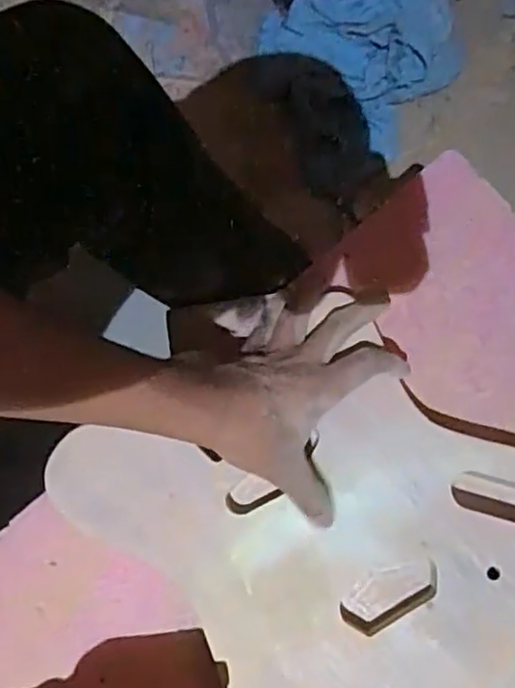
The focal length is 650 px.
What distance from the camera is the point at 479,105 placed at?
103.7 centimetres

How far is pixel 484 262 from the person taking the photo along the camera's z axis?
52.5 cm

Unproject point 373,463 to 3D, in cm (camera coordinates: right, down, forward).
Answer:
(8.3, 8.6, 45.6)

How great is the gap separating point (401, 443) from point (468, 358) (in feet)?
0.334

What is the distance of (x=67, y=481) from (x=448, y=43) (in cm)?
81.7

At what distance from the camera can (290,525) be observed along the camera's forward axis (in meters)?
0.450

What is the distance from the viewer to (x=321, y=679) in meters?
0.431

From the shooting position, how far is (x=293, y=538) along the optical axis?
1.471 feet

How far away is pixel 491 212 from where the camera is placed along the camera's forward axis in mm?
533

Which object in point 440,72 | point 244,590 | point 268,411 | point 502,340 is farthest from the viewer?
point 440,72

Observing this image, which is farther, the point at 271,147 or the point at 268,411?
the point at 271,147

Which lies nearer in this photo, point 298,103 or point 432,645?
point 432,645

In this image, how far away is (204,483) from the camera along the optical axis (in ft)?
1.501

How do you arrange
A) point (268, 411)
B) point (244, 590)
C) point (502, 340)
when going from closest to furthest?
point (268, 411) → point (244, 590) → point (502, 340)

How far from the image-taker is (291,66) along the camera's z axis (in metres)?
1.018

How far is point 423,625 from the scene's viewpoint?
1.424 ft

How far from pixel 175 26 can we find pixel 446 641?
3.277 feet

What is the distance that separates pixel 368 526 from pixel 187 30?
2.993 feet

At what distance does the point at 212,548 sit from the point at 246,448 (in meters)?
0.096

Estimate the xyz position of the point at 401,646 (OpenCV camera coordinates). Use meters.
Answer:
(0.098, 0.205, 0.431)

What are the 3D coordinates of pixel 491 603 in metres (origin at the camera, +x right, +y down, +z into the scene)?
(0.161, 0.179, 0.435)

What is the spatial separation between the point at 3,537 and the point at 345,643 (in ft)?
0.880
